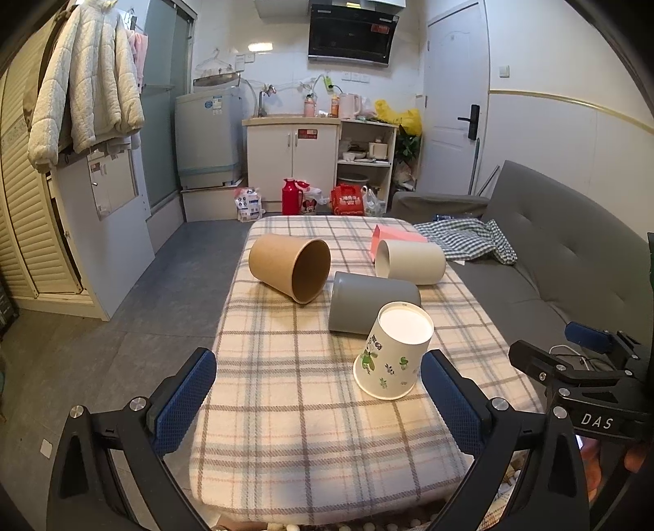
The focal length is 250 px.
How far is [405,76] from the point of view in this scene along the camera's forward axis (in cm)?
167.6

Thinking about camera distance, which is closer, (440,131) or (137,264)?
(137,264)

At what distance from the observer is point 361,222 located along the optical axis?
0.59 metres

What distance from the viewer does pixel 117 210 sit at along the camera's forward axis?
3.135 feet

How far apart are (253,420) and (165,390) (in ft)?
0.53

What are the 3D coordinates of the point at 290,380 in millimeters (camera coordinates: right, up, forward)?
(-28, -103, 243)

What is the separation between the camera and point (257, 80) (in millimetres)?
1665

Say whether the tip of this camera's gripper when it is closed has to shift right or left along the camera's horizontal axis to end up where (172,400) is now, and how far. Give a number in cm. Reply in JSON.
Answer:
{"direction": "left", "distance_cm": 4.9}

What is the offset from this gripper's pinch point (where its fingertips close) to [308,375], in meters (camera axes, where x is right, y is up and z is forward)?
(-0.009, -0.066, 0.119)

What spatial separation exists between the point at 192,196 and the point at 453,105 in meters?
2.15

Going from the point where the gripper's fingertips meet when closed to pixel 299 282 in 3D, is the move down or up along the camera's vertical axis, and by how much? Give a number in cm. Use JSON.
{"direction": "up", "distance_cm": 3.1}

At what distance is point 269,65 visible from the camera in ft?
5.24

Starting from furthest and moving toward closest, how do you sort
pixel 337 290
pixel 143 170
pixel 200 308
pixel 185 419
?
pixel 143 170 > pixel 200 308 > pixel 337 290 > pixel 185 419

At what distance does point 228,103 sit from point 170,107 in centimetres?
49.4

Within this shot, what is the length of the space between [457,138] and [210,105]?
1.79 metres

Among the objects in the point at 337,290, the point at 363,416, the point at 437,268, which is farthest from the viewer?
the point at 437,268

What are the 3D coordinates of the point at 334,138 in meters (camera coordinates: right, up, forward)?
(0.133, 1.083, 1.716)

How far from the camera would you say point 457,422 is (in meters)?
0.07

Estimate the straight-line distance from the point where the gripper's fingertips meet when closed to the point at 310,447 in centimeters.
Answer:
12.5

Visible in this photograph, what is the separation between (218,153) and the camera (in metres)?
1.61

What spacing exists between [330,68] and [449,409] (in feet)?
8.21

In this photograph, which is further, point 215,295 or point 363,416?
point 215,295

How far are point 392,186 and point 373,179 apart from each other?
20.0cm

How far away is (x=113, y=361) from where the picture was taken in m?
0.74

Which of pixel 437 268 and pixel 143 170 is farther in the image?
pixel 143 170

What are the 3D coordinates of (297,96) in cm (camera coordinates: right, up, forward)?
(-18.0, 163.0, 179.8)

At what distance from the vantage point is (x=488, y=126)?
103.9 cm
